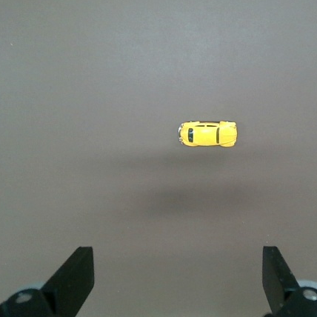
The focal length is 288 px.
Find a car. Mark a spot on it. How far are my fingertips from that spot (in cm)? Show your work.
Where the fingertips would meet: pixel (179, 250), depth ≈ 16.4 cm
Car: pixel (208, 133), depth ≈ 52.3 cm
Forward = object depth - fingertip depth = 52.3 - 16.4 = 35.9 cm
Right of the fingertips ≈ 3.1 cm
Down from the fingertips ≈ -7.8 cm
Total distance = √(forward² + right² + down²) = √(35.9² + 3.1² + (-7.8)²) = 36.9 cm
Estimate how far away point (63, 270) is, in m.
0.124
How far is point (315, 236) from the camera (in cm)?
59.9
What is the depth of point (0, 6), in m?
0.507
